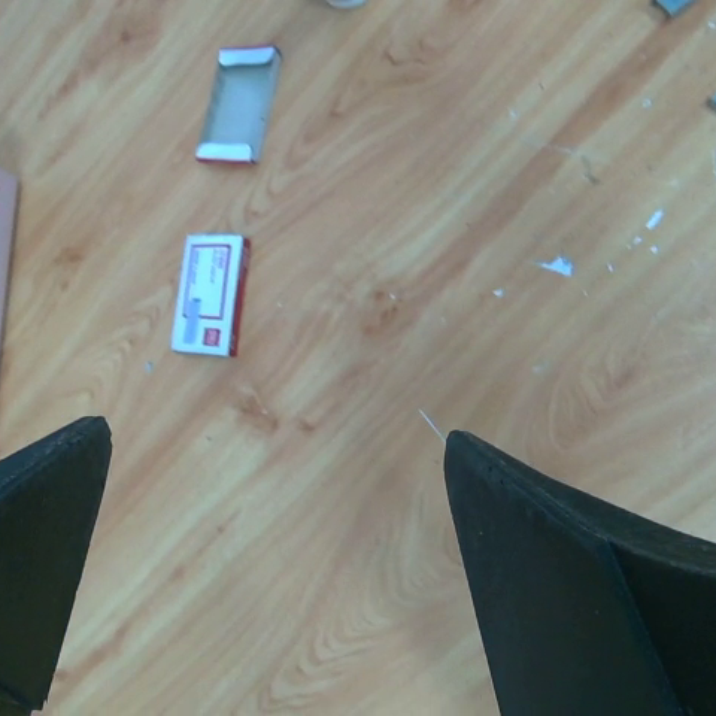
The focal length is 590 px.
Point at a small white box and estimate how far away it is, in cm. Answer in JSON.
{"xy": [215, 257], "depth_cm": 33.2}
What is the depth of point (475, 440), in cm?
12.9
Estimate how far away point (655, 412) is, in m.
0.243
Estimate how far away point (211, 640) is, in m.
0.319
